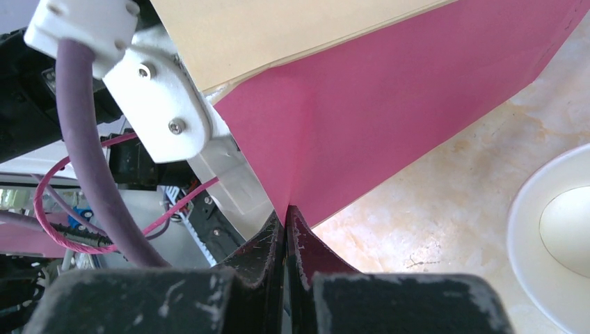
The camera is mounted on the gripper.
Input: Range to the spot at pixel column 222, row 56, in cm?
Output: Roughly 8.2 cm.
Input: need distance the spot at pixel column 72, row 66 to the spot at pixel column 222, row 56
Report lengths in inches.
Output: The distance is about 1.4 in.
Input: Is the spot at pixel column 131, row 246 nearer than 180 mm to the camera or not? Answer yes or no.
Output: Yes.
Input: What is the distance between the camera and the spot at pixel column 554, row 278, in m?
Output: I'd estimate 0.181 m.
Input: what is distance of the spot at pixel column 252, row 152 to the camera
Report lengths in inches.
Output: Depth: 3.9 in.
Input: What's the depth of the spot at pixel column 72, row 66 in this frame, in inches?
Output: Its depth is about 2.8 in.
